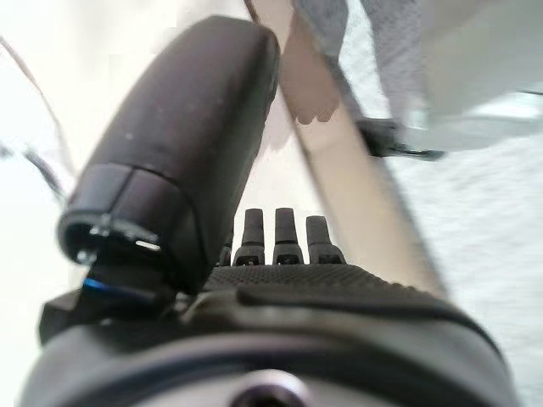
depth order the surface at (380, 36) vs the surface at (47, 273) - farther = surface at (380, 36)
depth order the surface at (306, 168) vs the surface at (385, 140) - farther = surface at (385, 140)
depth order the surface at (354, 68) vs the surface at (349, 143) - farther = surface at (354, 68)
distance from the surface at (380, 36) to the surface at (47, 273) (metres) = 0.721
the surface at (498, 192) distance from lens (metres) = 0.464
